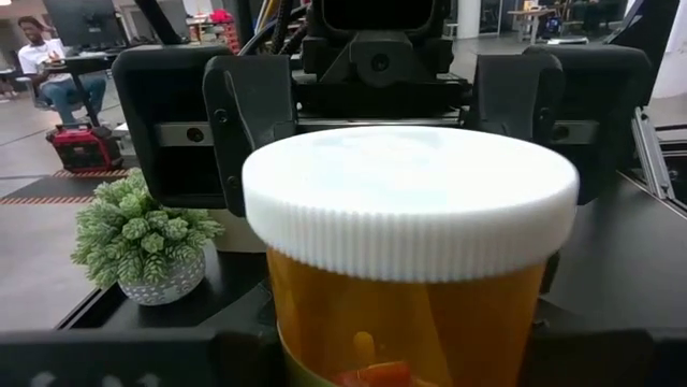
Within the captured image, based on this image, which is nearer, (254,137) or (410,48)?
(254,137)

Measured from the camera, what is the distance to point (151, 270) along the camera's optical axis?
0.337 meters

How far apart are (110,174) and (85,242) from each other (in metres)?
3.118

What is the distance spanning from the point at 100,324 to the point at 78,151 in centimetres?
331.5

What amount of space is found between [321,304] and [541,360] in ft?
0.115

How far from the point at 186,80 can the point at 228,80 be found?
2.3 centimetres

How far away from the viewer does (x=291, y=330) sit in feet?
0.197

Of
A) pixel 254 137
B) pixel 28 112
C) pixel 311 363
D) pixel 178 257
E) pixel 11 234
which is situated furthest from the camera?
pixel 28 112

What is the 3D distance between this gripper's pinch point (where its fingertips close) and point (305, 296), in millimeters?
54

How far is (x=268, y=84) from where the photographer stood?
110 mm

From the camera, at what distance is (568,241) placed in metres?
0.426

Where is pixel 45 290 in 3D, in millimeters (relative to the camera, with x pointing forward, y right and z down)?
(1687, -1476, 461)

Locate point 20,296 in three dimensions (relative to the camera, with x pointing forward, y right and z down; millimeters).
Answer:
(1671, -1580, 482)

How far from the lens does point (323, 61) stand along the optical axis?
141 mm

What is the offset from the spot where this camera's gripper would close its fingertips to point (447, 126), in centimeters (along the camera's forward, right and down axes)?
(2.2, 2.8, -4.6)

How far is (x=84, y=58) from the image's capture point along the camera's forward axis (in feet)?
10.350

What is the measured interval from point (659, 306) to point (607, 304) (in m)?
0.044

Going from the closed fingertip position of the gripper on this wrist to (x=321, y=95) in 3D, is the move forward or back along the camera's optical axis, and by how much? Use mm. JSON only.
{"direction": "forward", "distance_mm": 25}

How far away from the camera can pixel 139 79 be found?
12.1 centimetres

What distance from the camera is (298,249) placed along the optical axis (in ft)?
0.176

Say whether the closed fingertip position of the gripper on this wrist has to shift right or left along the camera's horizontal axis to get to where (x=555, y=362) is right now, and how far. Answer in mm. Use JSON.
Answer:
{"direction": "right", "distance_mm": 20}

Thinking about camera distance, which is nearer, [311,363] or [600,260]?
[311,363]

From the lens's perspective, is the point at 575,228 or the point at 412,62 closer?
the point at 412,62

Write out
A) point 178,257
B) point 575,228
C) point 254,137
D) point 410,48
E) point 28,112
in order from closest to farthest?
point 254,137 < point 410,48 < point 178,257 < point 575,228 < point 28,112

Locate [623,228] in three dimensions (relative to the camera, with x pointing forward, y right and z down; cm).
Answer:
(43.8, 35.2, 4.0)

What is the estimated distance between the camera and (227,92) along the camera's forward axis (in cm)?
11.2

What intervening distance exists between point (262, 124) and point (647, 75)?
0.131 metres
